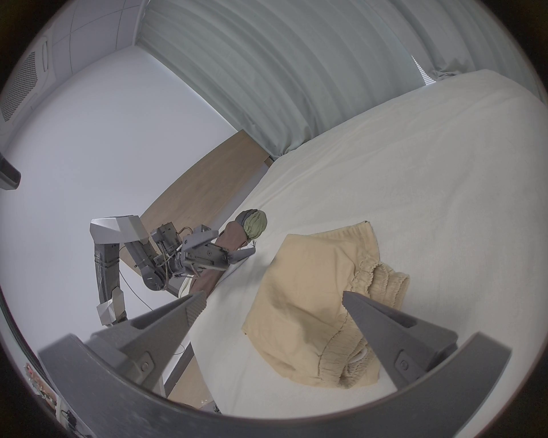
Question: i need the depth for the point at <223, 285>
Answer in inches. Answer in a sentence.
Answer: In this image, the depth of the point at <223, 285> is roughly 19.0 in.

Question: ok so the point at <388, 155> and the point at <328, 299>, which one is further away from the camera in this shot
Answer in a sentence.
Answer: Between the point at <328, 299> and the point at <388, 155>, the one that lies farther from the camera is the point at <388, 155>.

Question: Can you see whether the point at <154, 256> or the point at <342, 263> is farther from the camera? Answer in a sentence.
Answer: Comparing how far the point at <154, 256> and the point at <342, 263> are from the camera, the farther is the point at <154, 256>.

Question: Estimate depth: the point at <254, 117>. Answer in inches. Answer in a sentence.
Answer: The depth of the point at <254, 117> is 47.5 in.

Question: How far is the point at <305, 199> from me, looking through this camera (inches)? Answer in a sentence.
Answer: Measured from the camera, the point at <305, 199> is 19.5 in away.

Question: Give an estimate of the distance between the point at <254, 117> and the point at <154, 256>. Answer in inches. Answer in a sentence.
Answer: The distance separating the point at <254, 117> and the point at <154, 256> is roughly 54.7 in.

